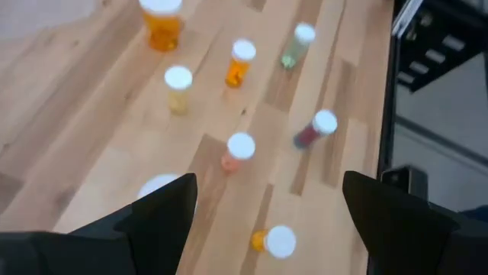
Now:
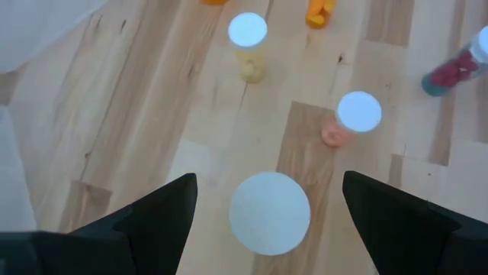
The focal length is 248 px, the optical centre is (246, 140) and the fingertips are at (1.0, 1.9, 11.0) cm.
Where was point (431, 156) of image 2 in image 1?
[291, 187]
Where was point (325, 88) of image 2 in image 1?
[230, 130]
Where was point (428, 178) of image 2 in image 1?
[288, 202]
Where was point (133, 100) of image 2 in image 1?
[70, 107]
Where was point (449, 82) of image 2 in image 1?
[305, 141]
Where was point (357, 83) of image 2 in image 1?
[253, 131]
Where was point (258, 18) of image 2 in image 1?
[188, 72]
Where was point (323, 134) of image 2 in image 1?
[222, 161]
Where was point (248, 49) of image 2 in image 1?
[177, 91]
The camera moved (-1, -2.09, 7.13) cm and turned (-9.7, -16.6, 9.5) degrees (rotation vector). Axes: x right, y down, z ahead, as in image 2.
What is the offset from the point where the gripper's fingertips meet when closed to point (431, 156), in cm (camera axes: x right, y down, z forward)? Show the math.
In image 1: (291, 187)
Lens distortion: small
With the camera's turn undone = (291, 187) rotated by (9.7, 16.6, -9.5) degrees = (375, 132)
Disparity in x = 375 - 431 = -56 px
Pixels from centre = 375 - 246 = 129 px
Depth = (focal length * move right - pixels from centre * move ahead) / disparity = (248 * (-1) - 129 * 7.13) / (-56) = (-248 - 919.77) / (-56) = -1167.77 / (-56) = 20.9 cm
Right of the camera ≈ 15.8 cm
Down from the camera ≈ 1.4 cm
From the fingertips = (right, down, depth) - fingertips = (15.8, 1.4, 20.9) - (1.0, 1.9, 11.0) = (14.8, -0.5, 9.9) cm
Would the fingertips close on that exact spot? no
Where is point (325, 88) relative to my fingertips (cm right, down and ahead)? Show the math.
In image 1: (230, 130)
Lens distortion: small
With the camera's turn undone = (230, 130) rotated by (9.7, 16.6, -9.5) degrees = (298, 83)
Disparity in x = 298 - 325 = -27 px
Pixels from centre = 298 - 246 = 52 px
Depth = (focal length * move right - pixels from centre * move ahead) / disparity = (248 * (-1) - 52 * 7.13) / (-27) = (-248 - 370.76) / (-27) = -618.76 / (-27) = 22.9 cm
Right of the camera = (x - centre x) * depth / focal length = (325 - 246) * 22.9 / 248 = 7.3 cm
Down from the camera = (y - centre y) * depth / focal length = (88 - 140) * 22.9 / 248 = -4.8 cm
From the fingertips = (right, down, depth) - fingertips = (7.3, -4.8, 22.9) - (1.0, 1.9, 11.0) = (6.3, -6.7, 11.9) cm
Would the fingertips close on that exact spot? no
